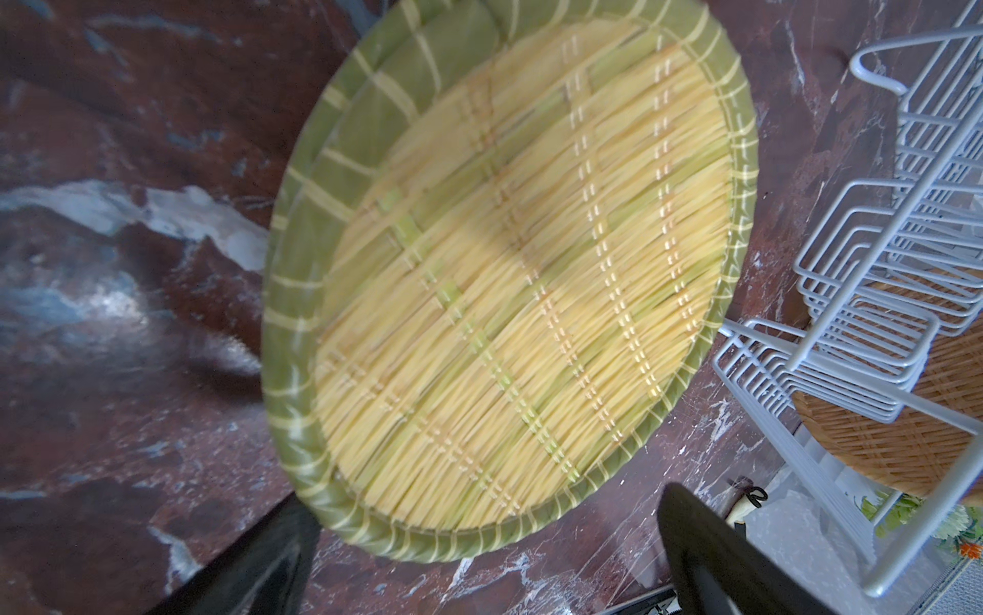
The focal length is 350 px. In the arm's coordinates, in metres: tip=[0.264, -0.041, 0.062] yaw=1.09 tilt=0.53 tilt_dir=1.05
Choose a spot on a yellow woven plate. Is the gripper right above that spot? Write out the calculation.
Yellow woven plate: pixel (505, 265)
Going straight down, the gripper lands at: (448, 431)
Offset right in the picture ≈ 0.024 m
Offset up in the picture ≈ 0.050 m
Picture right, in the arm's axes = (cos(yaw), sin(yaw)) = (cos(1.09), sin(1.09)) = (0.462, 0.887)
Picture up, in the arm's axes = (-sin(yaw), cos(yaw)) = (-0.887, 0.462)
Move = offset right × picture right + offset up × picture up = 0.024 × (0.462, 0.887) + 0.050 × (-0.887, 0.462) = (-0.033, 0.044) m
Target = tip + move = (0.264, -0.041) + (-0.033, 0.044) = (0.231, 0.003) m
Length of the move = √((-0.033)² + 0.044²) = 0.055 m
Lined up (within 0.02 m)? 0.055 ≥ 0.02, so no
